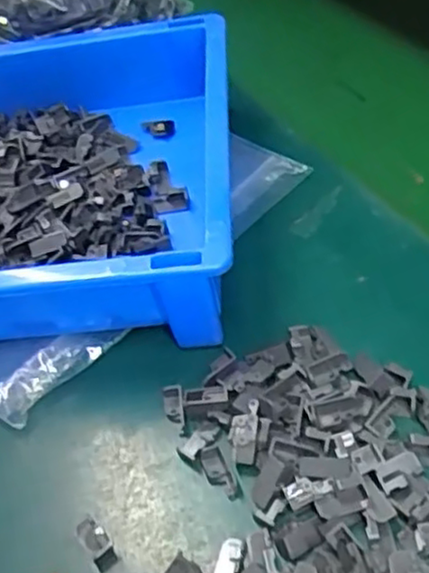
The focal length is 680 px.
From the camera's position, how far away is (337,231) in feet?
1.285

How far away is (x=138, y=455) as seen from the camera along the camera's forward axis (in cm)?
32.5

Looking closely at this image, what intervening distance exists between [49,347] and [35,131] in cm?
15.9

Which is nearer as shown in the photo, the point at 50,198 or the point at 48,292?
the point at 48,292

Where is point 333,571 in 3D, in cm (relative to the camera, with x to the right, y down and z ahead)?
(4.5, 10.9, 27.3)

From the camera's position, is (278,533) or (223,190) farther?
(223,190)

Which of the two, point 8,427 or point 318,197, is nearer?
point 8,427

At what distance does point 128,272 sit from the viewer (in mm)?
305

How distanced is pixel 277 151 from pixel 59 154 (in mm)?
138

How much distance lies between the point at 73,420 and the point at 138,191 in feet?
0.459

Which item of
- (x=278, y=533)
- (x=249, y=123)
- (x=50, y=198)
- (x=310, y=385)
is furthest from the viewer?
(x=249, y=123)

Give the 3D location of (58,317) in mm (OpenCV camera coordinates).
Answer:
(-81, 15, 349)

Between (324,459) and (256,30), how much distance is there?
34.8 centimetres

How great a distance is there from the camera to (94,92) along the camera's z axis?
18.09 inches

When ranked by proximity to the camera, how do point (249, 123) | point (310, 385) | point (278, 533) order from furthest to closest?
point (249, 123) → point (310, 385) → point (278, 533)

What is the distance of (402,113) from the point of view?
44.6 cm

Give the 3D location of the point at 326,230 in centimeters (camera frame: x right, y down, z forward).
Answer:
(6.4, -3.3, 39.4)

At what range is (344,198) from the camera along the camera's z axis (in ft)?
1.337

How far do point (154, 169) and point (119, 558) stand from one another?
8.63 inches

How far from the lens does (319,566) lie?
0.904 ft

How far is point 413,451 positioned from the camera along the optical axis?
30.9 centimetres

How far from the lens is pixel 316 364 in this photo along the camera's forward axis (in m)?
0.337

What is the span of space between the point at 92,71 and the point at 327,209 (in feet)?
0.602
